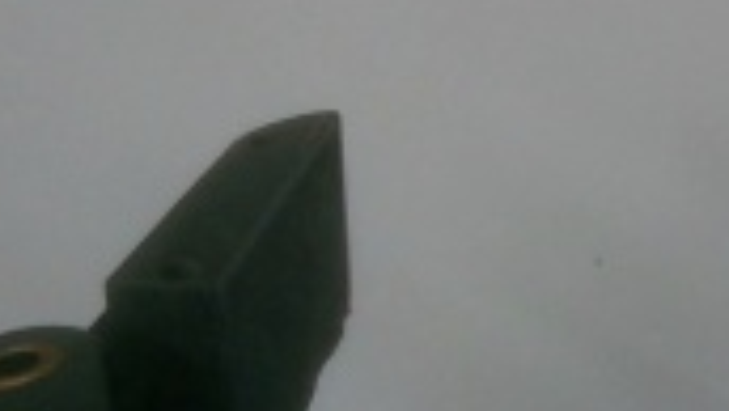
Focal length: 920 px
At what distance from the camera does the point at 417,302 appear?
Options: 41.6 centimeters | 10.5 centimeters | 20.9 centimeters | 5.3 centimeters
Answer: 20.9 centimeters
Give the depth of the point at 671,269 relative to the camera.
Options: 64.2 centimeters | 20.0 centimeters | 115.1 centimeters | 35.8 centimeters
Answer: 20.0 centimeters
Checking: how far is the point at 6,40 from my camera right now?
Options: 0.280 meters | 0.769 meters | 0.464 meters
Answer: 0.280 meters
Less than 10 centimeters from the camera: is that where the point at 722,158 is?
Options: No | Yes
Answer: No
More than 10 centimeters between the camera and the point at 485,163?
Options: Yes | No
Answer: Yes
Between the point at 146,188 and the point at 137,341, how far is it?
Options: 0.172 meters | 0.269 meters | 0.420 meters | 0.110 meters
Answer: 0.172 meters
